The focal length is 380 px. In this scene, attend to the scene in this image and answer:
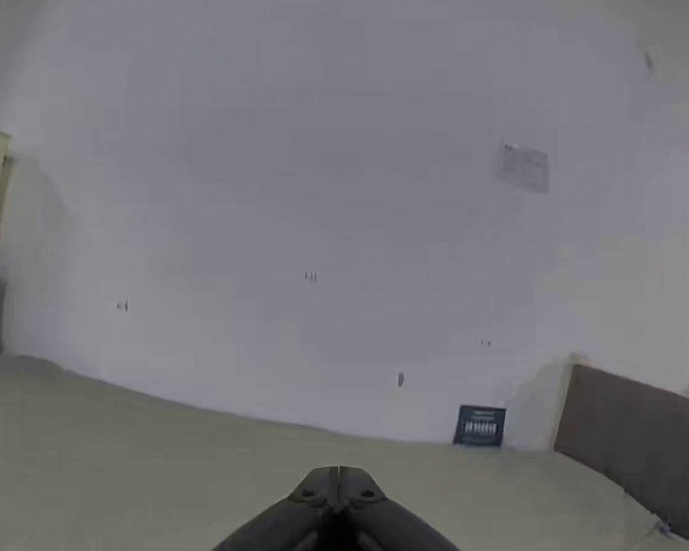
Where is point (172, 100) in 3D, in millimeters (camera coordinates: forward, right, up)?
(1231, -627, 651)

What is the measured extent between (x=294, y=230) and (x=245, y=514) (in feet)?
2.829

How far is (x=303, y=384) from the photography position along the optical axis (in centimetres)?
120.5

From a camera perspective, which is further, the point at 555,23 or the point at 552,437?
the point at 555,23

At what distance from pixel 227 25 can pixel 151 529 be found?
5.186 ft

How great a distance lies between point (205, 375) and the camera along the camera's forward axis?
1.195 m

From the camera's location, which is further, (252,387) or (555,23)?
(555,23)

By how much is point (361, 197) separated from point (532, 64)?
36.51 inches

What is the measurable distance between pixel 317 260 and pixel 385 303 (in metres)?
0.256

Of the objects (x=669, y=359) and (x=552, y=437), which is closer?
(x=552, y=437)

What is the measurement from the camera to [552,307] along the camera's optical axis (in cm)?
125.0

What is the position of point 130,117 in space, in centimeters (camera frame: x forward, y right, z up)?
(122.4, -79.6, 60.3)

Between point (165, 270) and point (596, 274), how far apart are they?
1568 mm

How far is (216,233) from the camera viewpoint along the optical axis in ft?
3.999

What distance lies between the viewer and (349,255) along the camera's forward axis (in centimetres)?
123.2

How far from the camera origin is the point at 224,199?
4.019ft

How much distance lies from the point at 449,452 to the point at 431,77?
1285 millimetres

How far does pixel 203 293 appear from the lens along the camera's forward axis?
120.9 centimetres

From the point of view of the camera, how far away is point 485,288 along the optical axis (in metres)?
1.244

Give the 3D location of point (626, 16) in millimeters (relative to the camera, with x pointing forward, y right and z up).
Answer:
(1332, 1446, 1370)

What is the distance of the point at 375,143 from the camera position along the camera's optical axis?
1.251 metres
